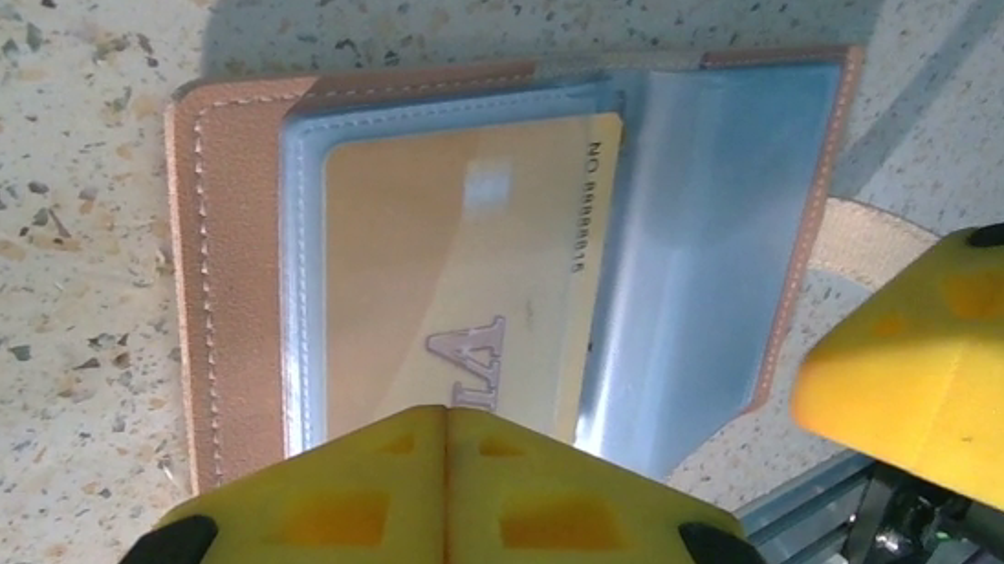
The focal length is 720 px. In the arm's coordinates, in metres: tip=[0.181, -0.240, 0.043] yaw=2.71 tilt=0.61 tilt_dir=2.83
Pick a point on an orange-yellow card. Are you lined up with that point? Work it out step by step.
Orange-yellow card: at (455, 279)
Spot straight below the gripper: (359, 355)
Gap right in the picture ≈ 0.017 m
Gap up in the picture ≈ 0.009 m
Picture right, in the arm's axes = (cos(yaw), sin(yaw)) = (cos(2.71), sin(2.71)) = (-0.908, 0.418)
Picture up, in the arm's axes = (-sin(yaw), cos(yaw)) = (-0.418, -0.908)
Move = gap right · picture right + gap up · picture up = 0.017 · (-0.908, 0.418) + 0.009 · (-0.418, -0.908) = (-0.019, -0.001) m
New position = tip + move = (0.181, -0.240) + (-0.019, -0.001) = (0.162, -0.241) m
Distance to move = √((-0.019)² + (-0.001)²) = 0.019 m
Lined up (within 0.02 m)? 0.019 < 0.02, so yes
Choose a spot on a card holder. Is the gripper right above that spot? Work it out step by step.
Card holder: at (226, 279)
Spot straight below the gripper: (359, 355)
Gap right in the picture ≈ -0.018 m
Gap up in the picture ≈ 0.017 m
Picture right, in the arm's axes = (cos(yaw), sin(yaw)) = (cos(2.71), sin(2.71)) = (-0.908, 0.418)
Picture up, in the arm's axes = (-sin(yaw), cos(yaw)) = (-0.418, -0.908)
Move = gap right · picture right + gap up · picture up = -0.018 · (-0.908, 0.418) + 0.017 · (-0.418, -0.908) = (0.009, -0.023) m
New position = tip + move = (0.181, -0.240) + (0.009, -0.023) = (0.190, -0.263) m
Distance to move = √(0.009² + (-0.023)²) = 0.025 m
Lined up (within 0.02 m)? 0.025 ≥ 0.02, so no
